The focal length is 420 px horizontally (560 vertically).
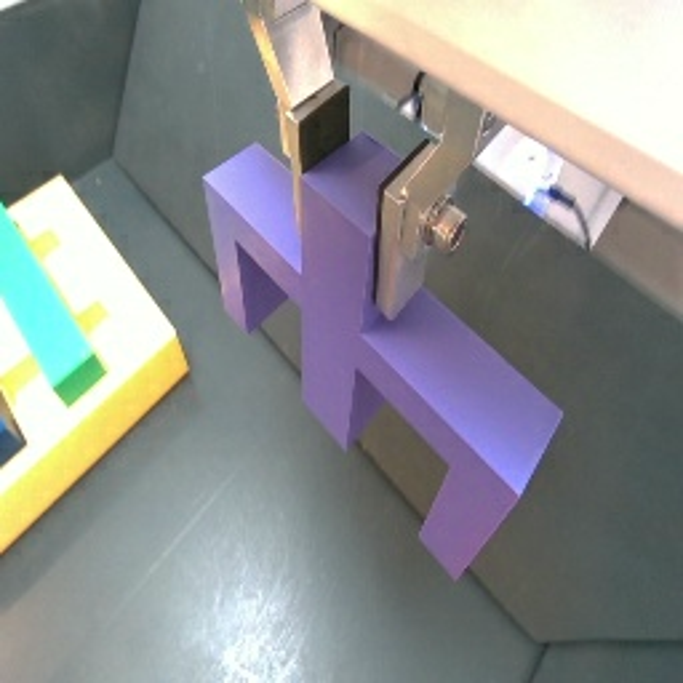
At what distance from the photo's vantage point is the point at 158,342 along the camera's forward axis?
1.237 ft

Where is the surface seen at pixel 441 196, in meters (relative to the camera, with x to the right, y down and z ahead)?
(0.029, -0.029, 0.111)

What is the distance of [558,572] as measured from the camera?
1.025 feet

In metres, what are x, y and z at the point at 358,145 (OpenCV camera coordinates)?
(0.009, -0.051, 0.144)

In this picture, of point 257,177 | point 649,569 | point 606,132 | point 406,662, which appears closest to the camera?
point 606,132

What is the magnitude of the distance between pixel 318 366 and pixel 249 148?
0.085 metres

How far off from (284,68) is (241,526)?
0.311 meters

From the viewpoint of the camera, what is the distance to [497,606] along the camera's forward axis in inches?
13.45

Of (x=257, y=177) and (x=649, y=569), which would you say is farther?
(x=649, y=569)

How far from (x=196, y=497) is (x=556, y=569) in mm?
300

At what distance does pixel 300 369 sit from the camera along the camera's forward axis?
0.421 m

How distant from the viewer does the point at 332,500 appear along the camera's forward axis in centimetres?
37.6

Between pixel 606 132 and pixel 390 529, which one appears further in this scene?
pixel 390 529

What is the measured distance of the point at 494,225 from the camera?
32.0 centimetres

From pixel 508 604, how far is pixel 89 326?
0.408m

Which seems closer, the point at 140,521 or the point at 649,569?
the point at 649,569

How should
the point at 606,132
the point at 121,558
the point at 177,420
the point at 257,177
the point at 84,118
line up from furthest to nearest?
the point at 84,118, the point at 177,420, the point at 121,558, the point at 257,177, the point at 606,132

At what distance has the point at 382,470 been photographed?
38.9cm

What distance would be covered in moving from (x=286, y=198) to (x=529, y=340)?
0.217 metres

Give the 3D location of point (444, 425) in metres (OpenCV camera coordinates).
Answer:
(0.036, 0.021, 0.136)

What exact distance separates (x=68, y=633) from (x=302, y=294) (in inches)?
12.36

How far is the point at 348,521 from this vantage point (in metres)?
0.368

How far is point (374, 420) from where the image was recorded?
0.381m
